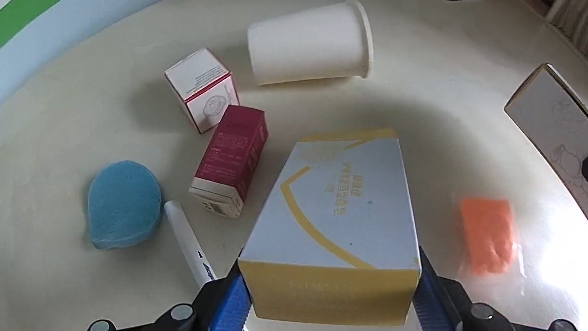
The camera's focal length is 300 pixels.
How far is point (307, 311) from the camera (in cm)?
9.6
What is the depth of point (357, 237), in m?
0.096
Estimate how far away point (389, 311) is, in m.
0.093
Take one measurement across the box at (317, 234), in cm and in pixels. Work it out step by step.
True span: about 5.8 cm
Edge pixels: (247, 242), (414, 224)
Span in the image = sqrt((414 - 247)^2 + (242 - 224)^2) = 168 px
